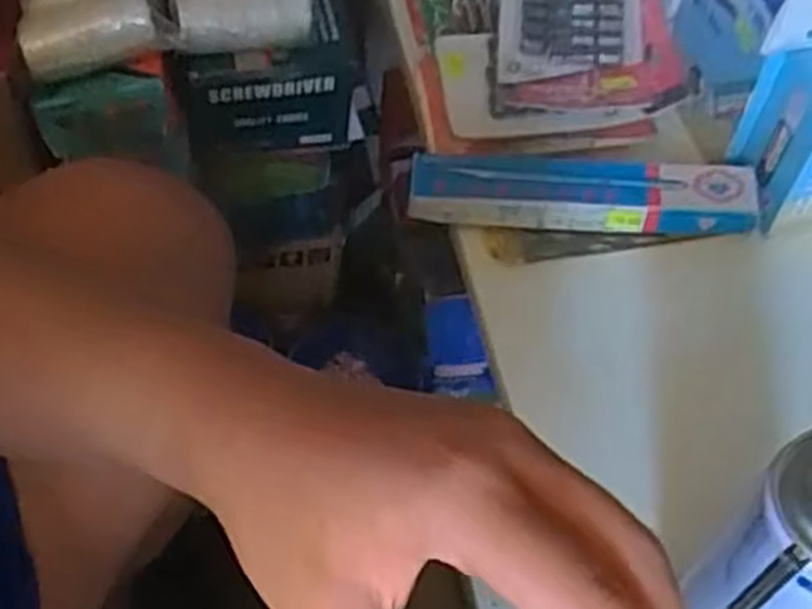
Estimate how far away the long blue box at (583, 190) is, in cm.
60.6
